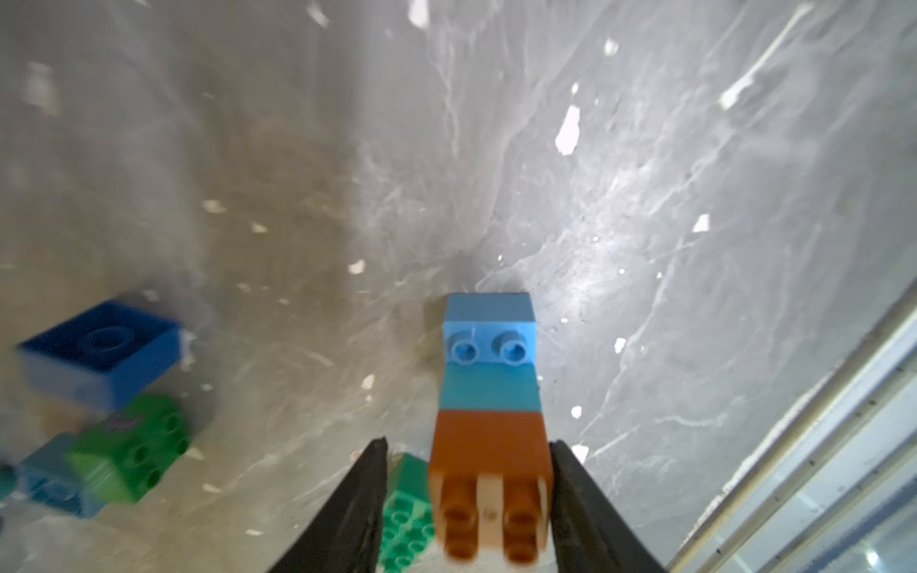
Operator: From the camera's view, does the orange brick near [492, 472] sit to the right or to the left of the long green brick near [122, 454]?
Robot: right
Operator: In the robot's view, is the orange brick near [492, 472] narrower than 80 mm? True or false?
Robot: true
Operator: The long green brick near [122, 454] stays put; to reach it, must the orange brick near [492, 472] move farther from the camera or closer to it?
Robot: farther
